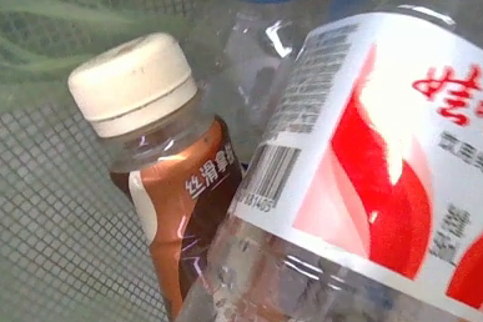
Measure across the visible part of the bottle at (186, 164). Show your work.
Real span ≈ 3.4 cm
Opposite edges: (124, 192), (231, 145)
Span in pixels = √((231 − 124)² + (192 − 145)²) = 117 px
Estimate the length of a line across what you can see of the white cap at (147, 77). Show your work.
Real span ≈ 3.2 cm
Opposite edges: (81, 111), (185, 59)
Span in pixels = √((185 − 81)² + (111 − 59)²) = 116 px
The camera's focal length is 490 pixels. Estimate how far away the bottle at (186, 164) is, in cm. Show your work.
Distance = focal length × real span / span in pixels = 490 × 3.4 / 117 = 14.2 cm
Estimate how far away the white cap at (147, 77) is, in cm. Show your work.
Distance = focal length × real span / span in pixels = 490 × 3.2 / 116 = 13.5 cm
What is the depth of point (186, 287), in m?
0.15
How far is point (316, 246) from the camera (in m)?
0.09
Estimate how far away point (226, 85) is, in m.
0.15
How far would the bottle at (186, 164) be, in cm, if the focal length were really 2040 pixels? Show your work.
Distance = focal length × real span / span in pixels = 2040 × 3.4 / 117 = 59.3 cm
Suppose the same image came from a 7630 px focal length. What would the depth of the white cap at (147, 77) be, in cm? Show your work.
Distance = focal length × real span / span in pixels = 7630 × 3.2 / 116 = 210.5 cm
